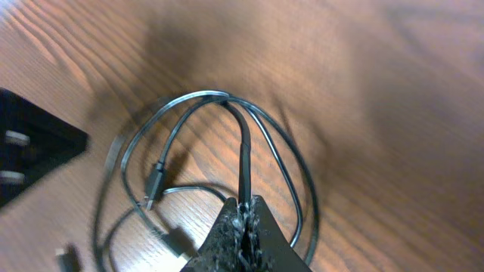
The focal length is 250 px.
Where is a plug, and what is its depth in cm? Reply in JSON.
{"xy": [153, 186], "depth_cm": 20.5}
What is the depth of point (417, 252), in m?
0.186
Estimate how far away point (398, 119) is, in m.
0.216
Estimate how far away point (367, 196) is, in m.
0.201
